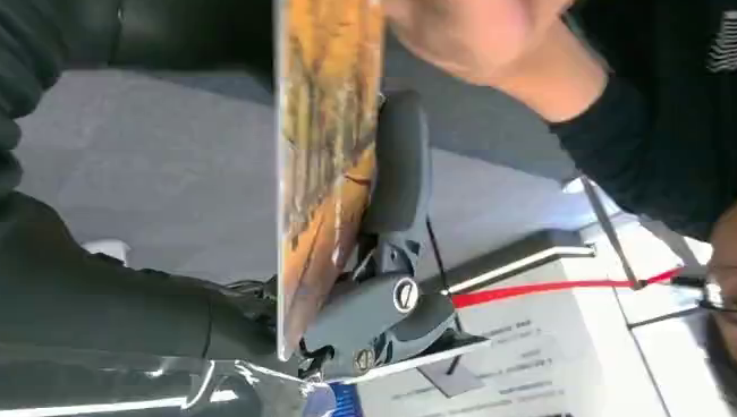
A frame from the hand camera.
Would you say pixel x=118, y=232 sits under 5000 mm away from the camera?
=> yes
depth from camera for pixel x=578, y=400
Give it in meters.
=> around 4.481 m
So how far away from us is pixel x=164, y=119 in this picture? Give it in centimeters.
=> around 183.2 cm
